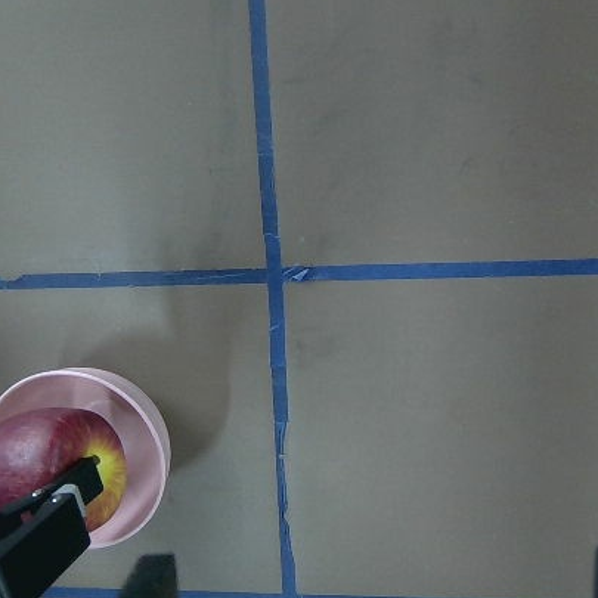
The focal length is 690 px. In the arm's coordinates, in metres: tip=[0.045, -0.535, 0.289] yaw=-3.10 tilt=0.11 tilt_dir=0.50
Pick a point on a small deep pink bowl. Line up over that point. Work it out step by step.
Small deep pink bowl: at (102, 392)
Spot straight below the gripper: (397, 339)
Offset right in the picture ≈ -0.191 m
Offset up in the picture ≈ -0.029 m
Picture right, in the arm's axes = (cos(yaw), sin(yaw)) = (cos(-3.10), sin(-3.10)) = (-0.999, -0.042)
Picture up, in the arm's axes = (-sin(yaw), cos(yaw)) = (0.042, -0.999)
Move = offset right · picture right + offset up · picture up = -0.191 · (-0.999, -0.042) + (-0.029) · (0.042, -0.999) = (0.190, 0.037) m
Target = tip + move = (0.045, -0.535) + (0.190, 0.037) = (0.235, -0.498) m
Length of the move = √(0.190² + 0.037²) = 0.194 m
Lined up already (within 0.02 m)? 0.194 ≥ 0.02, so no
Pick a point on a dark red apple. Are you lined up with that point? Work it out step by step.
Dark red apple: at (34, 446)
Spot straight below the gripper: (397, 339)
Offset right in the picture ≈ -0.196 m
Offset up in the picture ≈ -0.039 m
Picture right, in the arm's axes = (cos(yaw), sin(yaw)) = (cos(-3.10), sin(-3.10)) = (-0.999, -0.042)
Picture up, in the arm's axes = (-sin(yaw), cos(yaw)) = (0.042, -0.999)
Move = offset right · picture right + offset up · picture up = -0.196 · (-0.999, -0.042) + (-0.039) · (0.042, -0.999) = (0.194, 0.047) m
Target = tip + move = (0.045, -0.535) + (0.194, 0.047) = (0.239, -0.488) m
Length of the move = √(0.194² + 0.047²) = 0.200 m
Lined up (within 0.02 m)? 0.200 ≥ 0.02, so no
